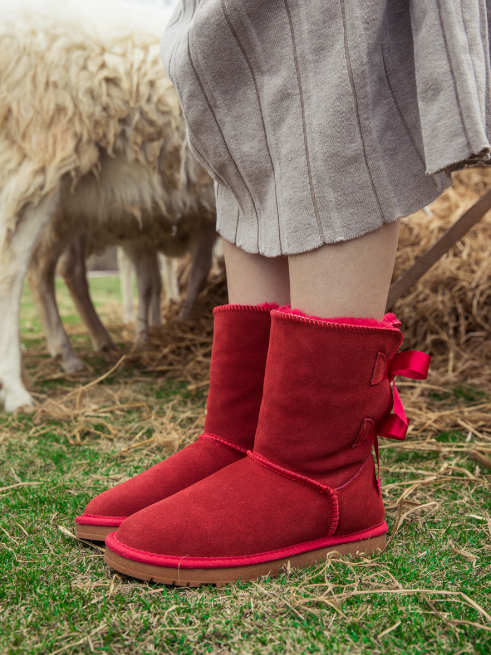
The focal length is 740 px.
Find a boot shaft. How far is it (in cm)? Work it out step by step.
Pixel: (324, 394)
Opposite edges: (305, 475), (341, 323)
Size in the image = sqrt((341 - 305)**2 + (475 - 323)**2) = 156 px
Real size ~ 15.7 cm
Depth = focal length * real size / size in the image = 740 * 15.7 / 156 = 74.5 cm
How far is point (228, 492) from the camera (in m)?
0.75
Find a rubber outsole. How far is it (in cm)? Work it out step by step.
Pixel: (238, 572)
Opposite edges: (112, 567), (383, 548)
Size in the image = sqrt((383 - 112)**2 + (567 - 548)**2) = 272 px
Real size ~ 26.2 cm
Depth = focal length * real size / size in the image = 740 * 26.2 / 272 = 71.3 cm
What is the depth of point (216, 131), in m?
0.78
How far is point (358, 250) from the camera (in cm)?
72.9
